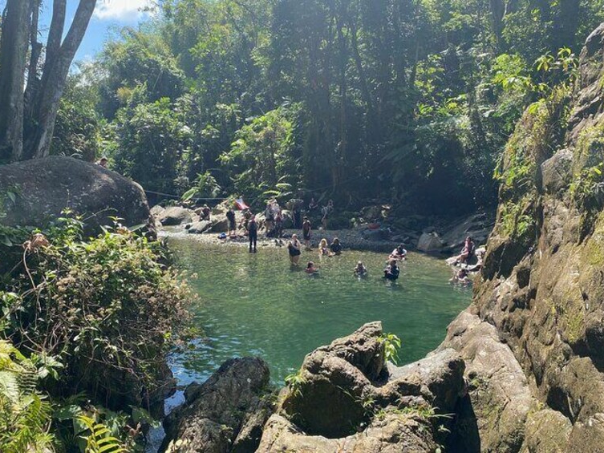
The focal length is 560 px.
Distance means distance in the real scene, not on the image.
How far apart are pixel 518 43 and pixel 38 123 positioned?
23.4 metres

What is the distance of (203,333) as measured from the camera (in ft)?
44.1

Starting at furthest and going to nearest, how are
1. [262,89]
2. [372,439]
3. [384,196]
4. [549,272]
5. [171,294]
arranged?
1. [262,89]
2. [384,196]
3. [171,294]
4. [549,272]
5. [372,439]

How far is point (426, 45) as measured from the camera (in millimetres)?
37892

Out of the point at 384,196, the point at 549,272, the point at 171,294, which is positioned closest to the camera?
the point at 549,272

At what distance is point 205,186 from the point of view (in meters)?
43.5

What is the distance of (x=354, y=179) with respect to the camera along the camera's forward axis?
37.2m

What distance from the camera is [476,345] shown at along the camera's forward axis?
341 inches

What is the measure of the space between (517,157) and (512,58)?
65.1ft

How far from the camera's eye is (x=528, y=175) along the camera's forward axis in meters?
9.47

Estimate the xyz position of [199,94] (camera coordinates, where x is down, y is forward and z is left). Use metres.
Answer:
(-12.63, 53.72, 9.80)

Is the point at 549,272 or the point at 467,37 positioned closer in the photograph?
the point at 549,272

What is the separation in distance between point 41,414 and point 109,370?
1.79 m

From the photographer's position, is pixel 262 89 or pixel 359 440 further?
pixel 262 89

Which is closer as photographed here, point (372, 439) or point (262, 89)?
point (372, 439)

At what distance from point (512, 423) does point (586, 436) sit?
153 cm

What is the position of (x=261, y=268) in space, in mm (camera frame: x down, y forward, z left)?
(1704, 23017, 1673)

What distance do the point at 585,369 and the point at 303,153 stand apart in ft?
109

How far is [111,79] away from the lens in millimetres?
67601

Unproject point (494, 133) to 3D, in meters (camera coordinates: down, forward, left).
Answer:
(-5.02, 30.52, -10.38)

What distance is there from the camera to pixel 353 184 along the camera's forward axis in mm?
37096

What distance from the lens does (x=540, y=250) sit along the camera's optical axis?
8.29 meters

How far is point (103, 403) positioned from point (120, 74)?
212ft
